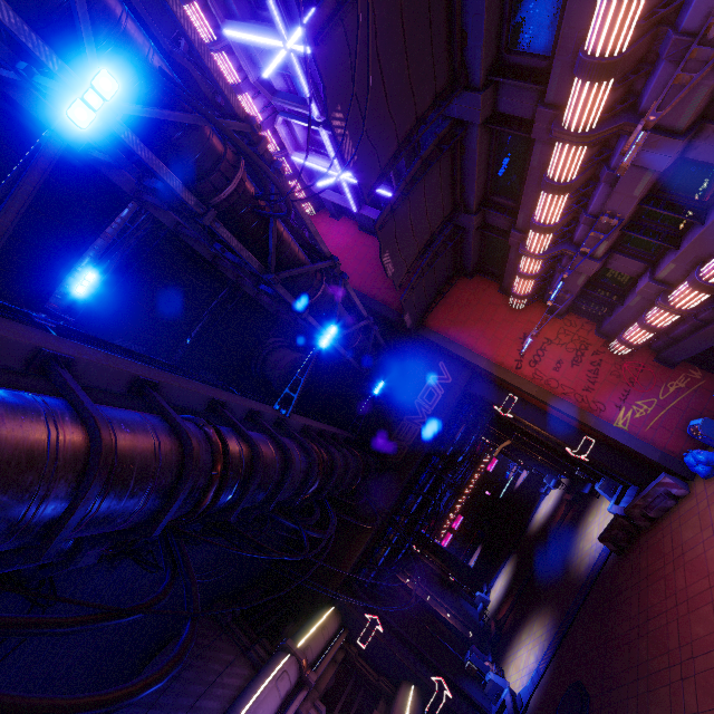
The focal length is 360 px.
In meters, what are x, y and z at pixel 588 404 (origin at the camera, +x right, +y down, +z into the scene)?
(10.11, 2.07, 15.59)

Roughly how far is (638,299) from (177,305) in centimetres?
1715

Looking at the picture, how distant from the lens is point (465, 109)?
33.1ft

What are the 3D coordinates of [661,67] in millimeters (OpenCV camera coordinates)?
(6104, -5813, 7168)

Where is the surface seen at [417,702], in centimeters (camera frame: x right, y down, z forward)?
(258, 1467, 1517)

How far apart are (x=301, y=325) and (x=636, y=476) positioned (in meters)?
16.6

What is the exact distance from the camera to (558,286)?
10250mm

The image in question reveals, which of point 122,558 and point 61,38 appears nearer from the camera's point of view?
point 61,38

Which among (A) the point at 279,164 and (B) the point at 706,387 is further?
(B) the point at 706,387

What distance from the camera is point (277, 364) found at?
20.0 m

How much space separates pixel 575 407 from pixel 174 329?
56.4 ft

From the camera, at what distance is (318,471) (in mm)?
10664

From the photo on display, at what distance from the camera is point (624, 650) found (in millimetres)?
11969

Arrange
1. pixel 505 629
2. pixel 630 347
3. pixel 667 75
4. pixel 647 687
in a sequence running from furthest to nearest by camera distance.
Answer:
pixel 505 629
pixel 630 347
pixel 647 687
pixel 667 75

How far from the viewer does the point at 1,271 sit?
9164 millimetres

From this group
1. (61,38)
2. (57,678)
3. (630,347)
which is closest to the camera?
(61,38)

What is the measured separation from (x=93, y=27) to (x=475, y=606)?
3905 cm

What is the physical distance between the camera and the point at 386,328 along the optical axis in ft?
70.9

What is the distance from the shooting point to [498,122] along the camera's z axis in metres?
10.6

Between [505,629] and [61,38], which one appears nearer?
[61,38]

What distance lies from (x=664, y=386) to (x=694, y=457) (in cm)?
309

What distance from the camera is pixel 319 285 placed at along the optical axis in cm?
1207

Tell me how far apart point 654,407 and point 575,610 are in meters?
9.79
